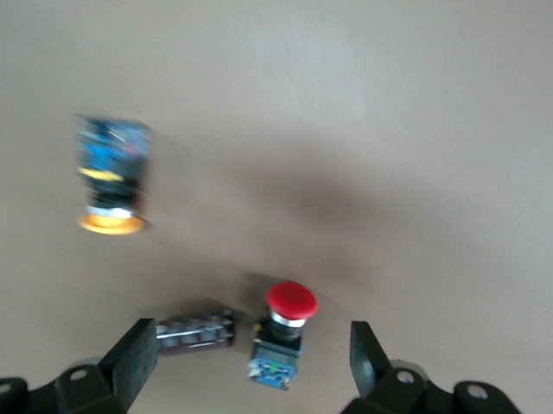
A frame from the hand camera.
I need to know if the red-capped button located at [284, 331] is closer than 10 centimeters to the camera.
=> nope
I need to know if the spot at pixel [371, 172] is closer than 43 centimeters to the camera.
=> yep
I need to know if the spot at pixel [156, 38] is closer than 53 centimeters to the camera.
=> yep
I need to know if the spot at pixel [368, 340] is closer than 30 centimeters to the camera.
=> yep
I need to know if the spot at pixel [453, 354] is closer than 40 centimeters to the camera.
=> yep
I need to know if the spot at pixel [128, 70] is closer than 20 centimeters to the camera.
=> nope
